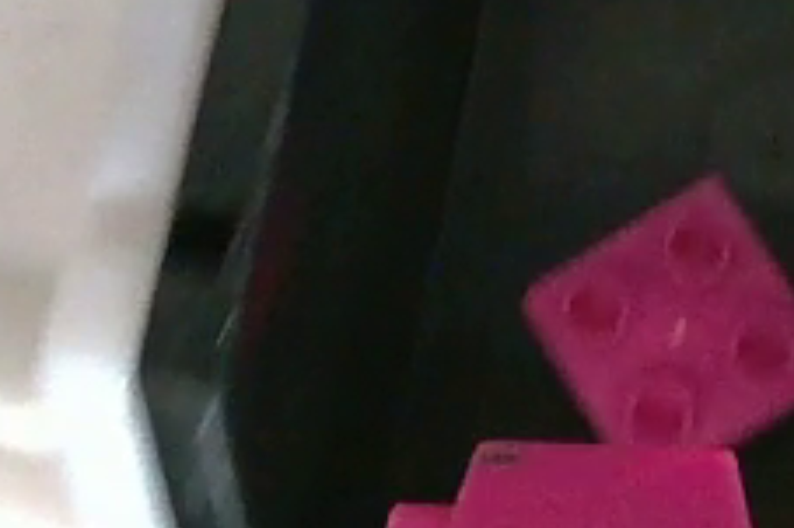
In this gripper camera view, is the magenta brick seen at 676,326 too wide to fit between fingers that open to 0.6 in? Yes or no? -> yes
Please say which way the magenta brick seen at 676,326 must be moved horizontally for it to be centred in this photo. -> left
